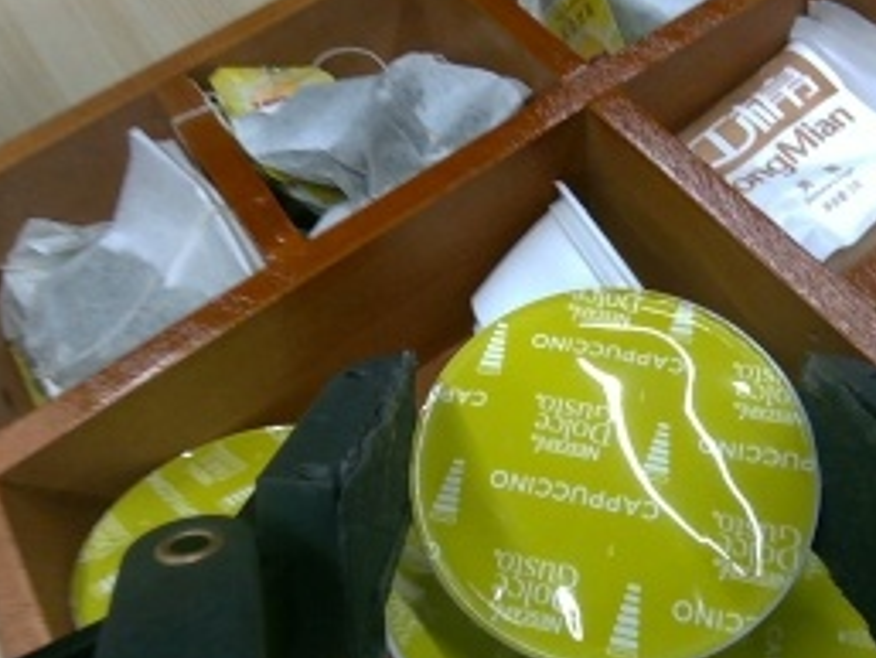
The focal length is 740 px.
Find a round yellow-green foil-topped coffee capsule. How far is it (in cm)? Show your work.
Pixel: (615, 465)
Edge pixels: (414, 482), (816, 482)
Span in the image = 816 - 414 = 402 px
Real span ≈ 4.5 cm
Distance from the camera = focal length · real span / span in the image = 740 · 4.5 / 402 = 8.3 cm
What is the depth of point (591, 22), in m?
0.164
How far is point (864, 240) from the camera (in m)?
0.138
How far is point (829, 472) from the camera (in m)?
0.085
